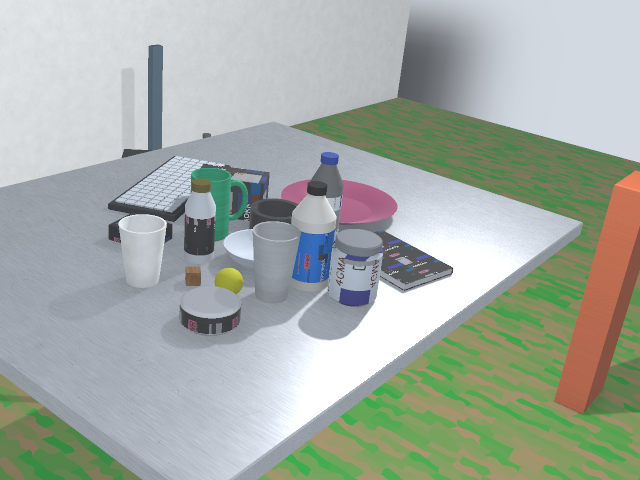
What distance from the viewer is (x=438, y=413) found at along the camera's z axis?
2432mm

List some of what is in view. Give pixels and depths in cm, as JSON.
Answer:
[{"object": "cup", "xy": [142, 248], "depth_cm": 109.9}, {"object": "bottle", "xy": [313, 239], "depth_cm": 113.9}]

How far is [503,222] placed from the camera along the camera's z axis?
4.978 ft

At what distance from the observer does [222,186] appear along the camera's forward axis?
4.162ft

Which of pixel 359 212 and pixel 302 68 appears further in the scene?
pixel 302 68

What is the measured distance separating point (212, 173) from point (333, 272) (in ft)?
1.05

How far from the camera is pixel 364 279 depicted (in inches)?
44.18

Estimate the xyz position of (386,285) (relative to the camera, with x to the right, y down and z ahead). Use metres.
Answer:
(0.107, 0.073, 1.220)

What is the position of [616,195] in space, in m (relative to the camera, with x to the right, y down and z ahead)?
(0.876, -0.131, 2.232)

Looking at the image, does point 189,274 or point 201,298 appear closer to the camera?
point 201,298

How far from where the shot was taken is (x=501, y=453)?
2283 mm

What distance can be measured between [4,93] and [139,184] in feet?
7.51

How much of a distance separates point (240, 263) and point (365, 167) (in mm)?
620

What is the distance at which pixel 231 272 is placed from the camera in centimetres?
111.9

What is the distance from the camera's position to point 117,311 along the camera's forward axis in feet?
3.50

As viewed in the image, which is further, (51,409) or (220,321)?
(220,321)

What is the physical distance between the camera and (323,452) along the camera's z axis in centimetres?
220.8

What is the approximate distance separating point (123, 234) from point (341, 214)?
49.1 centimetres
